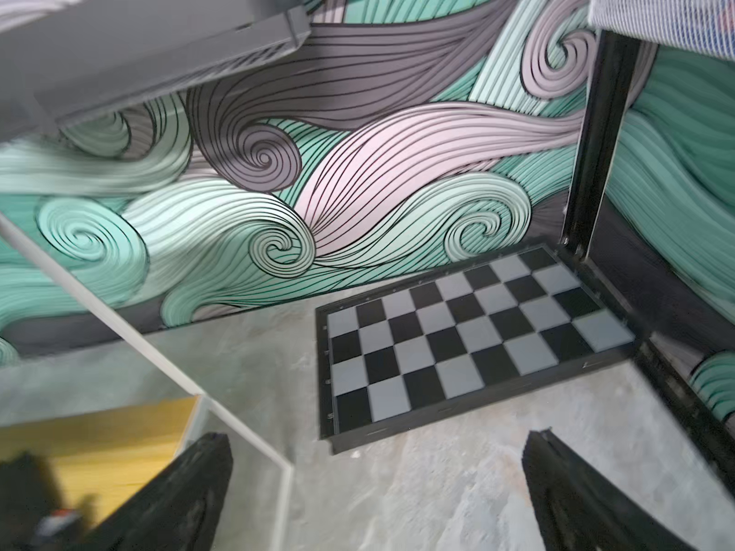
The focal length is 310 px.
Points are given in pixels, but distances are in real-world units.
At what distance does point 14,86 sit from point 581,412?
0.539 metres

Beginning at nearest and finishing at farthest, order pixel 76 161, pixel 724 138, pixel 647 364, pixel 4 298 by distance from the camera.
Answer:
pixel 724 138 < pixel 647 364 < pixel 76 161 < pixel 4 298

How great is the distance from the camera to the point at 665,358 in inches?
13.06

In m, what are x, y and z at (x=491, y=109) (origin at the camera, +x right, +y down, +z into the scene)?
(0.168, -0.208, 0.412)

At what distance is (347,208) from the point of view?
485 mm

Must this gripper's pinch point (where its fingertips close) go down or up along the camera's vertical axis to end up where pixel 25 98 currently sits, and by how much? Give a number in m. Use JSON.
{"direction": "up", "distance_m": 0.169}

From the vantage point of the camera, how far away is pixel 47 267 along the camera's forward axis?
6.24 inches

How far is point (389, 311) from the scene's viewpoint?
1.361 feet

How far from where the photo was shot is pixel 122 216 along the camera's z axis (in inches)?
18.27

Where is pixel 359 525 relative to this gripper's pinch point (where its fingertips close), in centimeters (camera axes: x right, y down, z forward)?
(-0.9, 17.2, 20.0)

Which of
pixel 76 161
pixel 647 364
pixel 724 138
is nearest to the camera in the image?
pixel 724 138

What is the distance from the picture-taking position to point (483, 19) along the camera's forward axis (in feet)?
1.148

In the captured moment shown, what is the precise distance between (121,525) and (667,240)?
465 mm

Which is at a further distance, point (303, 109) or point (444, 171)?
point (444, 171)

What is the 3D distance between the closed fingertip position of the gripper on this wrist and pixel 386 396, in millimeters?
249

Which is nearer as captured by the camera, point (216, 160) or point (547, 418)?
point (547, 418)

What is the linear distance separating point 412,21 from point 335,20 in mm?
87

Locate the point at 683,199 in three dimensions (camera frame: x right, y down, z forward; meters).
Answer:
(0.316, -0.071, 0.303)

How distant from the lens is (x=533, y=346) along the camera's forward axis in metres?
0.332

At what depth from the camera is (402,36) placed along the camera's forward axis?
0.355 m

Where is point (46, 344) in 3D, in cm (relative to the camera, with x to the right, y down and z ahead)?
(-62.4, 12.5, 60.9)

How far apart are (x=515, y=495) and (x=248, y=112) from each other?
0.488m

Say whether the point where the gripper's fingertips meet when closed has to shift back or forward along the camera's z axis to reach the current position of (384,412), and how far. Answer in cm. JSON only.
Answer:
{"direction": "forward", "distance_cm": 22.7}

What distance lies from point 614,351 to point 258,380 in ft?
1.415

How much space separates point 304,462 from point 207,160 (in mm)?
381

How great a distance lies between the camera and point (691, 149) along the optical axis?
0.933 ft

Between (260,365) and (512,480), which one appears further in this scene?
(260,365)
